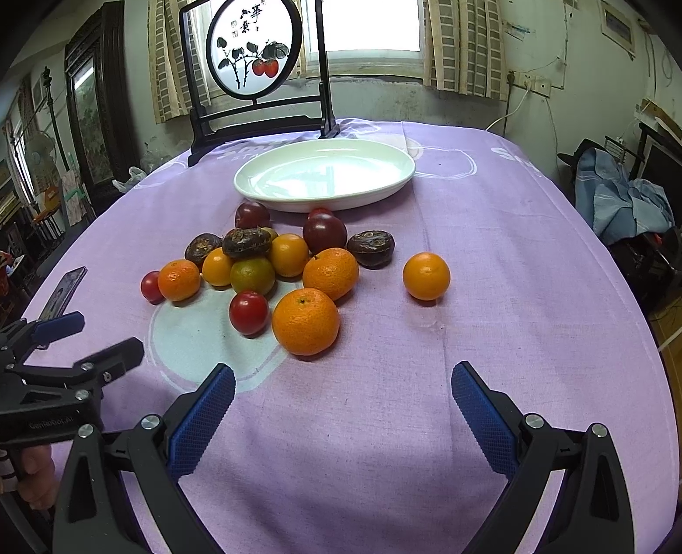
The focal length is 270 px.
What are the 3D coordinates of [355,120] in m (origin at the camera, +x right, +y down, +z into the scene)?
(0.036, -0.413, 0.627)

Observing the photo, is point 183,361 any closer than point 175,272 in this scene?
Yes

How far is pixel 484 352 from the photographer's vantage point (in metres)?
0.168

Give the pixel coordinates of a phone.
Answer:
(63, 293)

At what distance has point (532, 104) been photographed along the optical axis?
0.779 meters

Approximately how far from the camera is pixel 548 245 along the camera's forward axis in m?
0.245

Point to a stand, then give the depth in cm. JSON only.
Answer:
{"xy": [255, 79], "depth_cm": 46.6}

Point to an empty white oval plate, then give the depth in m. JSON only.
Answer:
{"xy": [324, 174], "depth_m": 0.390}

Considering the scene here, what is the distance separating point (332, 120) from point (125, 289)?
533 millimetres

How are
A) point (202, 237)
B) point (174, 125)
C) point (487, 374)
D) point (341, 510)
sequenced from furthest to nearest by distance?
1. point (174, 125)
2. point (202, 237)
3. point (487, 374)
4. point (341, 510)

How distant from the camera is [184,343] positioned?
19.1 centimetres

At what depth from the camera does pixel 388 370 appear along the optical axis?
167 millimetres

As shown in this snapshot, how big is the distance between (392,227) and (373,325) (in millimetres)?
132

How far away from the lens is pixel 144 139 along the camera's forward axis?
1198 millimetres

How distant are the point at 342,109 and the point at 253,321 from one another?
1162 millimetres

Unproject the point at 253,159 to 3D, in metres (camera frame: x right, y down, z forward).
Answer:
(-0.144, -0.195, 0.399)

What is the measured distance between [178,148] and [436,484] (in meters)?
1.742

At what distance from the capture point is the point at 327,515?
103mm

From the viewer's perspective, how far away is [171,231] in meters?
0.326

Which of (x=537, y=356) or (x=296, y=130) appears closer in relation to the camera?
(x=537, y=356)
